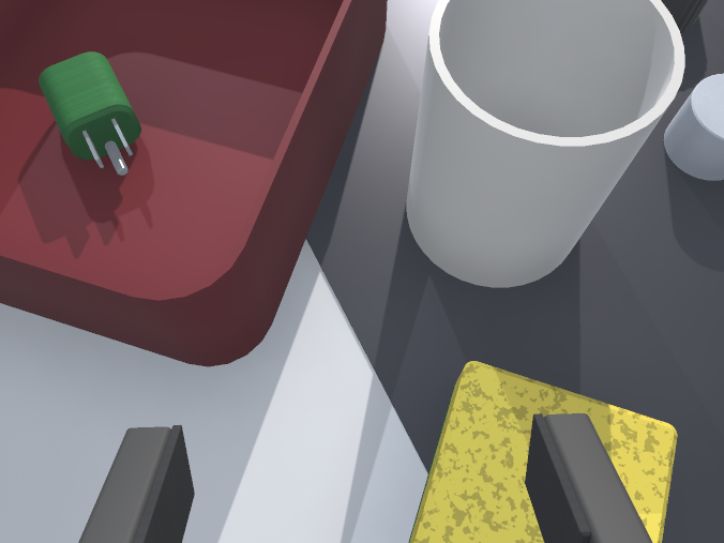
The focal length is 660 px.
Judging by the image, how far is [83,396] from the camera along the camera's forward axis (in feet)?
0.83

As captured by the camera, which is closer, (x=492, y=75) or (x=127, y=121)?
(x=492, y=75)

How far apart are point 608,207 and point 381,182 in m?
0.10

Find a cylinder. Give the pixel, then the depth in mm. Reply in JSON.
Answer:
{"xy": [708, 130], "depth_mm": 271}

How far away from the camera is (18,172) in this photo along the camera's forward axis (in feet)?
0.95

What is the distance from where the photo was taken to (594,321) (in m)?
0.27

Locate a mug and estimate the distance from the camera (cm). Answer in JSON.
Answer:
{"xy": [538, 81], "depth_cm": 26.0}

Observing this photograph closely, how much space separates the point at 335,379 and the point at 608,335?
0.11 m

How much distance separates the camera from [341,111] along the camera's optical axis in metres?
0.28

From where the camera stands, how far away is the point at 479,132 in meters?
0.19

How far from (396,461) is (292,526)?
0.04 m

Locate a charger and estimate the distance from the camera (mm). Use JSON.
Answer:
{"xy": [90, 108], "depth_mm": 271}

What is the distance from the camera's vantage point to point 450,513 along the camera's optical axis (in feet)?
0.68

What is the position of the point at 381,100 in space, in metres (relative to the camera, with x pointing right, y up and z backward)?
(0.009, 0.081, -0.311)

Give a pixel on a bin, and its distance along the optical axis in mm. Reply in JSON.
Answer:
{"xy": [185, 163], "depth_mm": 292}

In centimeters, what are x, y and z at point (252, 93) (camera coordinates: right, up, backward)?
(-5.1, 8.3, -30.8)

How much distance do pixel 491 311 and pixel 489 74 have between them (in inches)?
3.68

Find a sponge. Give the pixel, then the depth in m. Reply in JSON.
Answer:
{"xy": [493, 466], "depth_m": 0.212}

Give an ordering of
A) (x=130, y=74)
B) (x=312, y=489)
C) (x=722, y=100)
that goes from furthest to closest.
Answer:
(x=130, y=74)
(x=722, y=100)
(x=312, y=489)

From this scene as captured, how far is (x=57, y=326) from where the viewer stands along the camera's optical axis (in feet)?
0.87

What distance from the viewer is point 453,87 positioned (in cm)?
18.9
